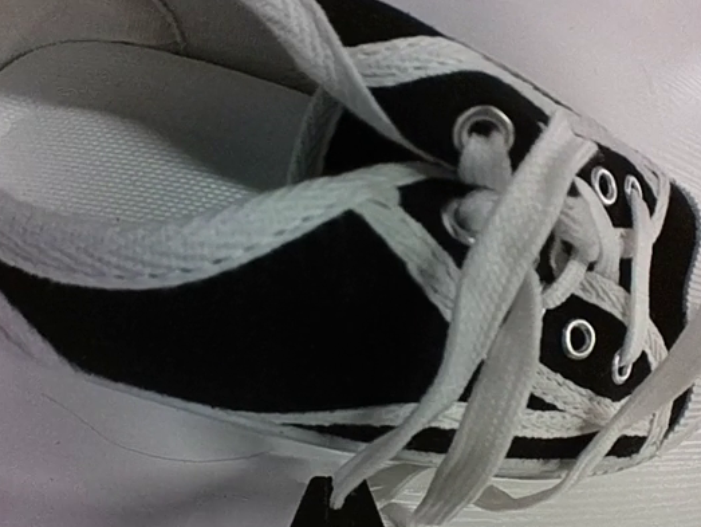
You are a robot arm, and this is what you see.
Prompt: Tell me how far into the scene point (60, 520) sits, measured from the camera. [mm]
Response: Maybe 93mm.

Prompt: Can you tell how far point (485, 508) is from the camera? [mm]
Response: Looks like 119mm.

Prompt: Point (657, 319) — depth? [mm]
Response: I'd say 96mm.

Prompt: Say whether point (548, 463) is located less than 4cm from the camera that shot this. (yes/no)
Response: No

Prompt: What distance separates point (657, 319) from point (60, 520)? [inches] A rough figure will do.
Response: Just about 6in.

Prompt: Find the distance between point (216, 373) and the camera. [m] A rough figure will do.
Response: Looks like 0.06m.

